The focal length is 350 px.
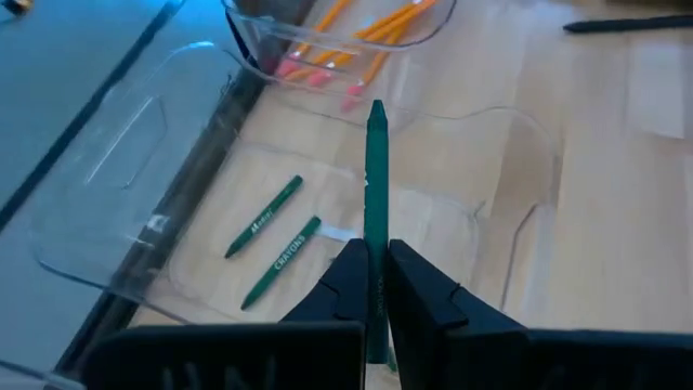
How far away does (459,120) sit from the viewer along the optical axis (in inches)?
12.76

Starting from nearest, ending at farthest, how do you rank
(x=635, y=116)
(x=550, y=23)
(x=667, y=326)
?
(x=667, y=326)
(x=635, y=116)
(x=550, y=23)

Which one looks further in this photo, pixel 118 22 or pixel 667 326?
pixel 118 22

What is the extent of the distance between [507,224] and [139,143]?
336 millimetres

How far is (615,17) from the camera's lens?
1.193 feet

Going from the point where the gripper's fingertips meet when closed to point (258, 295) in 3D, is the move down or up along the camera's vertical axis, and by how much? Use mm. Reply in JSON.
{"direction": "down", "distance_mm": 54}

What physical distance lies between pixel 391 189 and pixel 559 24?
265 millimetres

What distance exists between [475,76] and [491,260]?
186mm

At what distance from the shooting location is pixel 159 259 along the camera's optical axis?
0.282 meters

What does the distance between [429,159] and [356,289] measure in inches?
9.95

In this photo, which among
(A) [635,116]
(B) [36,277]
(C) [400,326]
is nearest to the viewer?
(C) [400,326]

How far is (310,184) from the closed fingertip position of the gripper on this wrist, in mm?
204

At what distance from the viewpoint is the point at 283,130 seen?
1.094 ft

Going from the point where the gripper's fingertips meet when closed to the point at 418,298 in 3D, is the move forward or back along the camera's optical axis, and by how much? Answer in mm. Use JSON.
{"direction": "back", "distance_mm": 39}

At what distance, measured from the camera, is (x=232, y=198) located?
30.5cm

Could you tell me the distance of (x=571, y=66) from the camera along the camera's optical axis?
34.2 cm

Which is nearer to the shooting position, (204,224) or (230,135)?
(204,224)

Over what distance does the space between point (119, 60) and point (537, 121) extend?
0.495m

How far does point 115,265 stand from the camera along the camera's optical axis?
0.269 meters

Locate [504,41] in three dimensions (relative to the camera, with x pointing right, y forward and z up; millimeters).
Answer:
(161, 362, 163)

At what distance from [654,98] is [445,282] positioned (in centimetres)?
37.2

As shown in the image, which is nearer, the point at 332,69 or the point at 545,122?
the point at 545,122

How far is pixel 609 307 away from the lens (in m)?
0.246

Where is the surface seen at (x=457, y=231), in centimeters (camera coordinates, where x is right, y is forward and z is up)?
(8.6, 27.9, -2.6)

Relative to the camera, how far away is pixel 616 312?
0.244 metres

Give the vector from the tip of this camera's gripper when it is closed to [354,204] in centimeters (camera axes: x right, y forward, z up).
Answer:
(-0.6, 18.6, 1.5)

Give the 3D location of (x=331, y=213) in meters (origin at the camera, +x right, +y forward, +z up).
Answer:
(-0.015, 0.293, -0.013)
